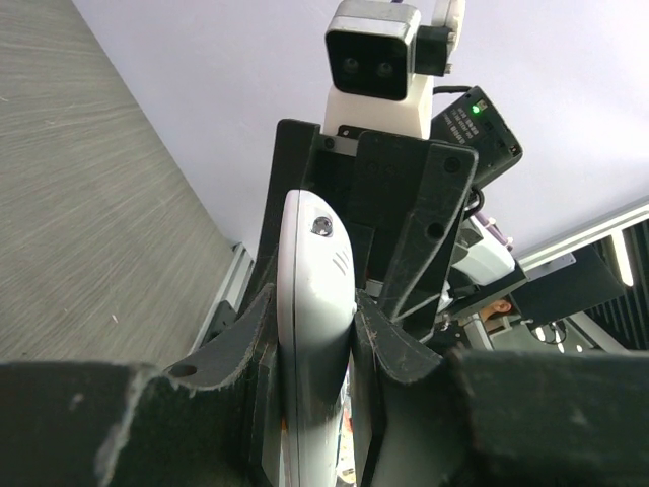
Relative to the camera, pixel column 533, row 239 sits at a depth of 817 mm.
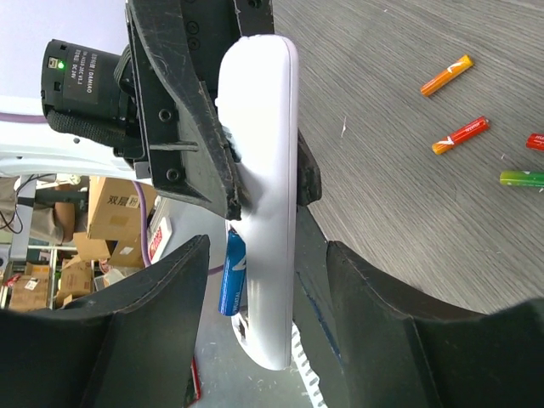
Relative to the camera, pixel column 84, row 293 sits at a depth of 3495 mm.
